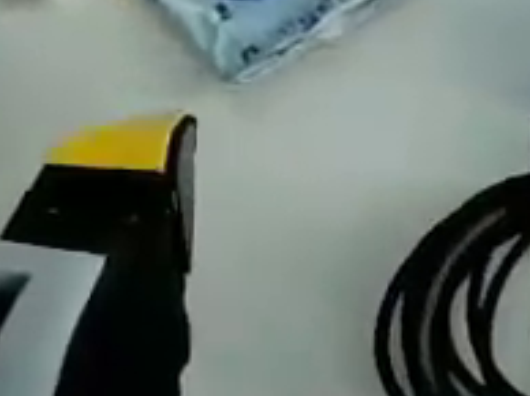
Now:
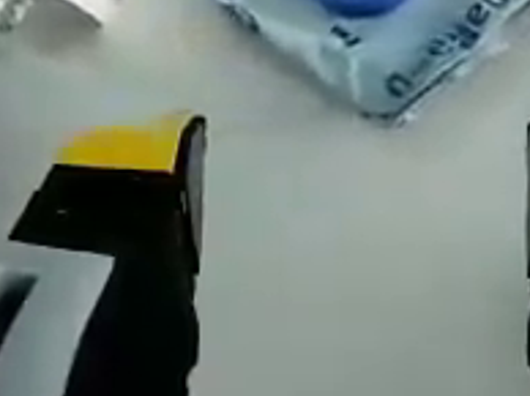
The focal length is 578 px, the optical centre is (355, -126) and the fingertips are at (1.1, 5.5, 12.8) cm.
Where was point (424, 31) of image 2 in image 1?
[283, 14]
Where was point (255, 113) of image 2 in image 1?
[151, 71]
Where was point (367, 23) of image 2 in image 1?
[243, 3]
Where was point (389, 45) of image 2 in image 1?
[253, 22]
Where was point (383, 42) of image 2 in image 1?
[250, 19]
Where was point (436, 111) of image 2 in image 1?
[272, 81]
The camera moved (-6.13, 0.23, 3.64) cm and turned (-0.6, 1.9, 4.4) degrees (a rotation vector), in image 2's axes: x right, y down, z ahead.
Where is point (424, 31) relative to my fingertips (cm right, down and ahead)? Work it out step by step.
Match in image 1: (283, 14)
Lens distortion: small
Corrected for the turn = (283, 14) rotated by (0.6, -1.9, -4.4) degrees = (274, 14)
Shift in x = 274 - 424 = -150 px
Pixels from centre = 274 - 355 = -81 px
Depth = (focal length * move right - pixels from centre * move ahead) / shift = (578 * (-6.13) - (-81) * 3.64) / (-150) = (-3543.14 - (-294.84)) / (-150) = -3248.3 / (-150) = 21.7 cm
Right of the camera: about 2.7 cm
Down from the camera: about 6.1 cm
From the fingertips = (right, down, depth) - fingertips = (2.7, 6.1, 21.7) - (1.1, 5.5, 12.8) = (1.6, 0.6, 8.9) cm
Between the fingers? no
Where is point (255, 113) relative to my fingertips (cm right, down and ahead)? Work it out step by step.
Match in image 1: (151, 71)
Lens distortion: too large to triangulate
Estimated depth: about 21.3 cm
Right of the camera: about -4.0 cm
Down from the camera: about 9.5 cm
From the fingertips = (right, down, depth) - fingertips = (-4.0, 9.5, 21.3) - (1.1, 5.5, 12.8) = (-5.1, 4.0, 8.5) cm
Between the fingers? no
